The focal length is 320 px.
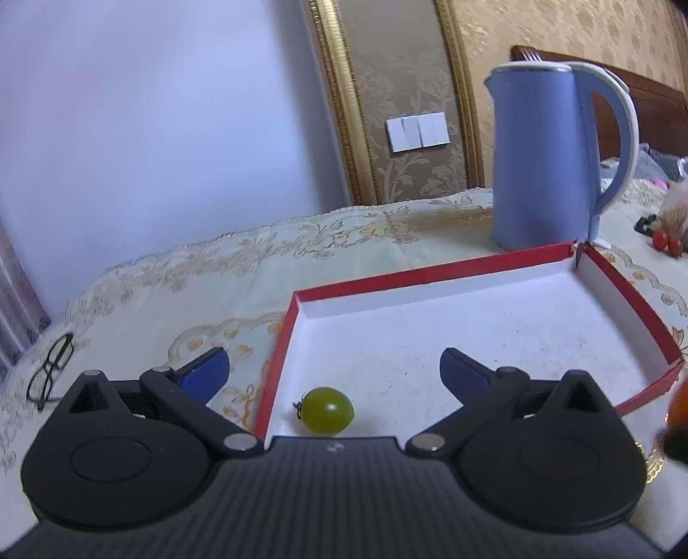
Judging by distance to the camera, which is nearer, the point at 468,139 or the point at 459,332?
the point at 459,332

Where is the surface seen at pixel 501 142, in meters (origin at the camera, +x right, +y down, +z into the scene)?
(0.198, -0.153, 0.323)

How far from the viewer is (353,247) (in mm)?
464

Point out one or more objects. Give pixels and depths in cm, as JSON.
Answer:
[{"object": "embroidered tablecloth", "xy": [215, 267], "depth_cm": 50.8}, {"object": "blue electric kettle", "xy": [542, 158], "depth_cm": 27.9}]

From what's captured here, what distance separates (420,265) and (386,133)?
53.3 centimetres

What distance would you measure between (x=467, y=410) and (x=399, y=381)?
0.172 metres

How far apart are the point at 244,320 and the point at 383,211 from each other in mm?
326

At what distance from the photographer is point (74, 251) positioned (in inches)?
32.55

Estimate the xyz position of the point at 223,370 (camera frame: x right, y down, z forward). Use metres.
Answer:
(-0.048, 0.043, 0.128)

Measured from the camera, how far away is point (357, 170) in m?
0.792

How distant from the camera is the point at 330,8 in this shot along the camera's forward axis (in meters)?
0.592

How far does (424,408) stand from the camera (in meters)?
0.207

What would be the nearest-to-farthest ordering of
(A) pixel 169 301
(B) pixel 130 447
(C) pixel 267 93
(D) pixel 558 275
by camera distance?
(B) pixel 130 447 < (D) pixel 558 275 < (A) pixel 169 301 < (C) pixel 267 93

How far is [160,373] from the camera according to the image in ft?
0.294

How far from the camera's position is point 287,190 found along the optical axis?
0.891 metres

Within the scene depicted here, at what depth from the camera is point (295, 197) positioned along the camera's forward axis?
904 mm

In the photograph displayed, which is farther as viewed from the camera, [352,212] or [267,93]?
[267,93]

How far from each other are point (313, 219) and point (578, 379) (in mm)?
561
